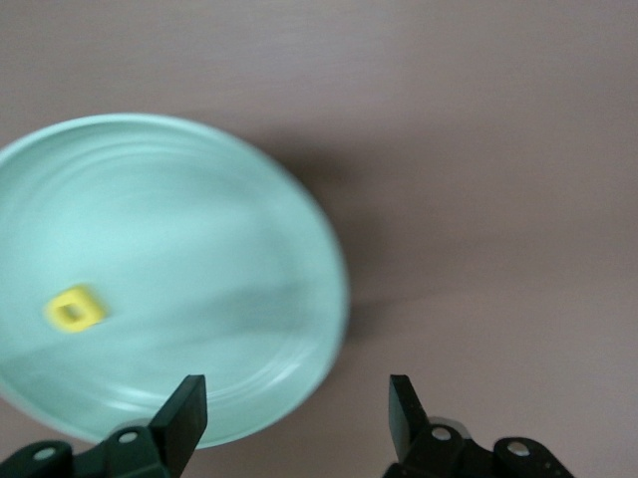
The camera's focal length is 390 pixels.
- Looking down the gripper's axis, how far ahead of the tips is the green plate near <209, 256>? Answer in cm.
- 6 cm.
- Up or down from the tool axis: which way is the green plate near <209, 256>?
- Up.
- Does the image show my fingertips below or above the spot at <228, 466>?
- Above.
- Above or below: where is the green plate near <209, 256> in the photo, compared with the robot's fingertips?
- Above.
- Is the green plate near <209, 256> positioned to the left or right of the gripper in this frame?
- Left.
